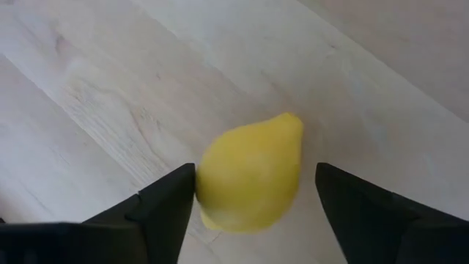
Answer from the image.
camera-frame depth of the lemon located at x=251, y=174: 4 in
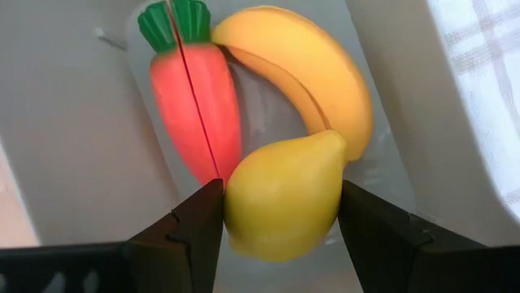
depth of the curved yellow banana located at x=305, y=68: 4 in
